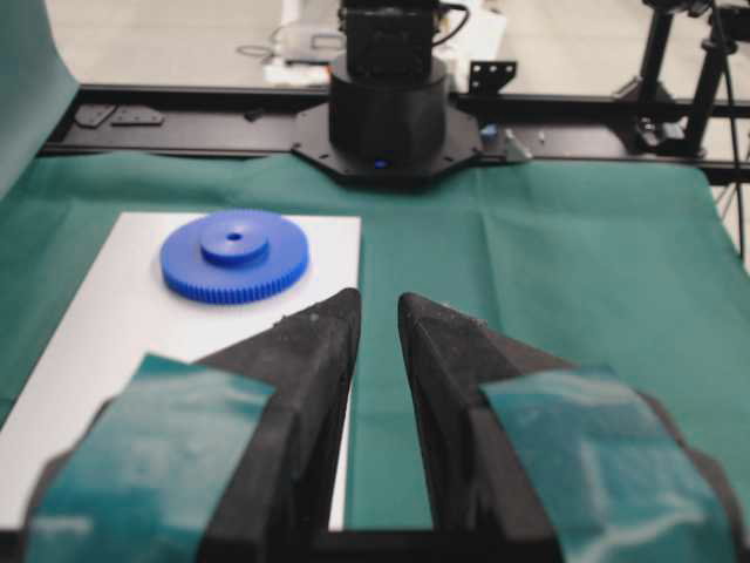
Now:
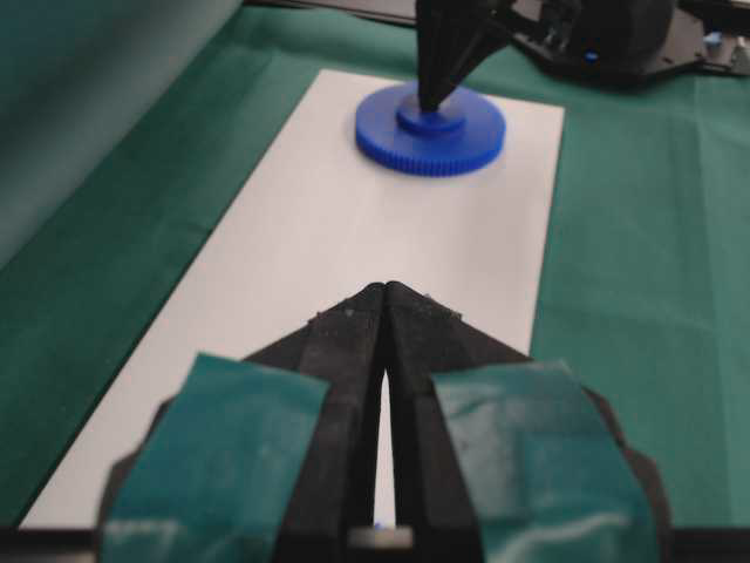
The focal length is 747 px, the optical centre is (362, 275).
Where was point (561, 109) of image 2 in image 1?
[358, 218]
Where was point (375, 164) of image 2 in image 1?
[185, 300]
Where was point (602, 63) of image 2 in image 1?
[391, 170]
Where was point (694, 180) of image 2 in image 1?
[485, 266]
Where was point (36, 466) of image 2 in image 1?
out of view
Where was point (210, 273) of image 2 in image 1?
[18, 446]
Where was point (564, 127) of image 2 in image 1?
[362, 235]
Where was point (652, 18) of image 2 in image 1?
[426, 123]
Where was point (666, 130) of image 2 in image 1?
[455, 223]
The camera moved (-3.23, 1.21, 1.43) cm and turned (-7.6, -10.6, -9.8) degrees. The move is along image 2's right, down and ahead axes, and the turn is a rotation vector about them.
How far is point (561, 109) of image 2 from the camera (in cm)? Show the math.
In image 1: (358, 218)
Lens distortion: small
Without the rotation = (358, 218) rotated by (7.6, 10.6, 9.8) degrees = (517, 127)
Shift in x = 517 - 561 = -44 px
Pixels from centre = 517 - 362 = 155 px
Depth = (focal length · move right - pixels from centre · move ahead) / shift = (747 · (-3.23) - 155 · 1.43) / (-44) = (-2412.81 - 221.65) / (-44) = -2634.46 / (-44) = 59.9 cm
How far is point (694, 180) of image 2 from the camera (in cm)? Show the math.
In image 1: (485, 266)
Lens distortion: small
Without the rotation = (485, 266) rotated by (7.6, 10.6, 9.8) degrees = (643, 198)
Shift in x = 643 - 694 = -51 px
Pixels from centre = 643 - 362 = 281 px
Depth = (focal length · move right - pixels from centre · move ahead) / shift = (747 · (-3.23) - 281 · 1.43) / (-51) = (-2412.81 - 401.83) / (-51) = -2814.64 / (-51) = 55.2 cm
